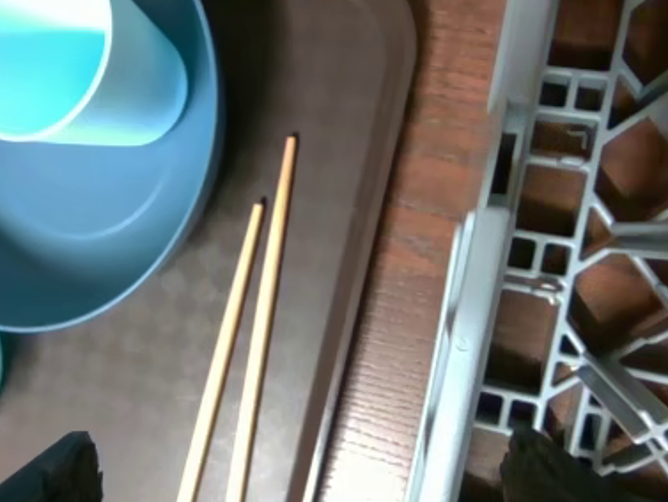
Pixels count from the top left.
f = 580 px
**Question:** How far does the TCP still need to travel forward to reach the level of the blue plate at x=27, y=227 (mm)?
**Answer:** 221 mm

**Question:** How far does the TCP still need to travel forward to reach the level of the cup at x=62, y=73 (mm)?
**Answer:** 206 mm

**Question:** How far does the TCP still need to travel forward to reach the level of the dark brown serving tray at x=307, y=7 (mm)?
**Answer:** 224 mm

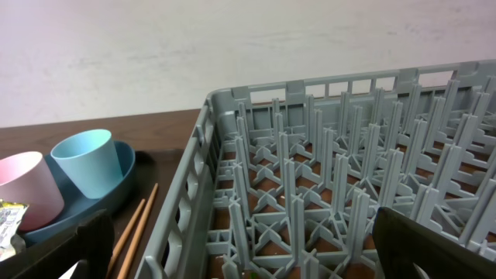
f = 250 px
**Question:** How far does the TCP still need to travel forward to reach the level of the pink cup (mm)?
**Answer:** 175 mm

